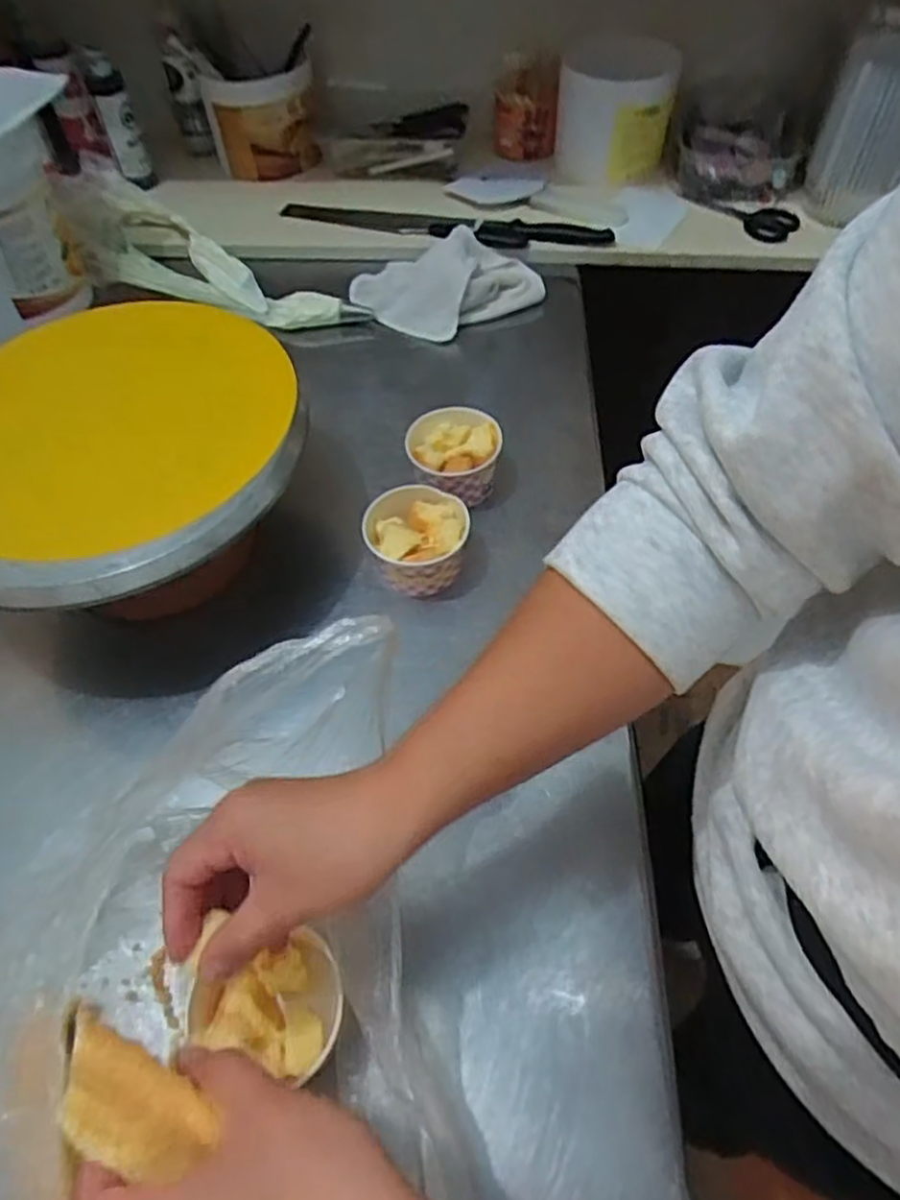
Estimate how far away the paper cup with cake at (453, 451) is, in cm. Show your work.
Opposite edges: (468, 407), (468, 506)
True size ≈ 9.1 cm
Size in pixels = 506 - 407 = 99 px
Focal length ≈ 710 px
Depth = focal length × true size / size in pixels = 710 × 9.1 / 99 = 65.3 cm
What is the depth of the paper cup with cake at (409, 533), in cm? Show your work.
Opposite edges: (415, 484), (415, 598)
True size ≈ 9.6 cm
Size in pixels = 598 - 484 = 114 px
Depth = focal length × true size / size in pixels = 710 × 9.6 / 114 = 59.8 cm
